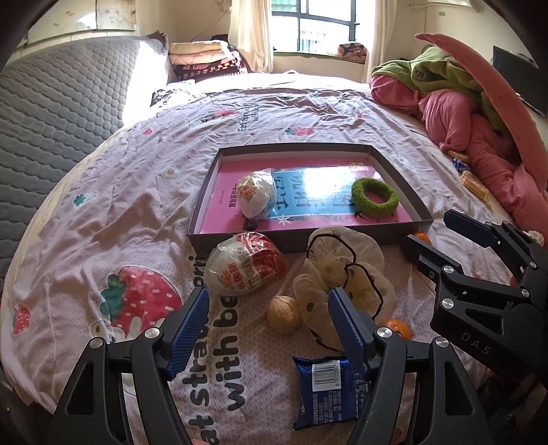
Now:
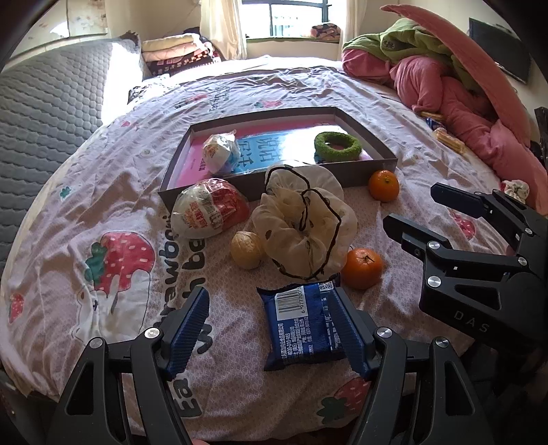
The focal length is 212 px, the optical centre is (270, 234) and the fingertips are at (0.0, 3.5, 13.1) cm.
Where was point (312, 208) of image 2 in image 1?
[354, 280]
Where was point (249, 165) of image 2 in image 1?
[284, 208]
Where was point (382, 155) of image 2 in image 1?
[419, 214]
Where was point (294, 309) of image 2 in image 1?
[329, 382]
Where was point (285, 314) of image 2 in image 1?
[320, 386]
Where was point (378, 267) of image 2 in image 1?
[405, 338]
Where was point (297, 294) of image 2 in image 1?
[333, 369]
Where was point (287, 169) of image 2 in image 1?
[333, 237]
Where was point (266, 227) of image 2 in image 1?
[309, 299]
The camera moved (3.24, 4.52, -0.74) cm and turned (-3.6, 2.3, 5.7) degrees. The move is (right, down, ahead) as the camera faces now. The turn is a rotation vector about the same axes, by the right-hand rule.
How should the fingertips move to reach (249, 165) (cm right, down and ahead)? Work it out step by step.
In image 1: (284, 208)
Lens distortion: too large to triangulate
Depth ≈ 28.6 cm
Right of the camera ≈ -3.0 cm
Down from the camera ≈ -9.8 cm
From the fingertips = (right, down, depth) - fingertips = (-3.0, -9.8, 28.6) - (0.0, 3.5, 13.1) = (-3.0, -13.3, 15.5) cm
Is that point where the fingertips would close? no
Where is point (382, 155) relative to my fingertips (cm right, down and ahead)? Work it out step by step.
In image 1: (419, 214)
Lens distortion: too large to triangulate
Depth ≈ 25.8 cm
Right of the camera ≈ 16.0 cm
Down from the camera ≈ -11.3 cm
From the fingertips = (right, down, depth) - fingertips = (16.0, -11.3, 25.8) - (0.0, 3.5, 13.1) = (16.0, -14.8, 12.7) cm
Is that point where the fingertips would close? no
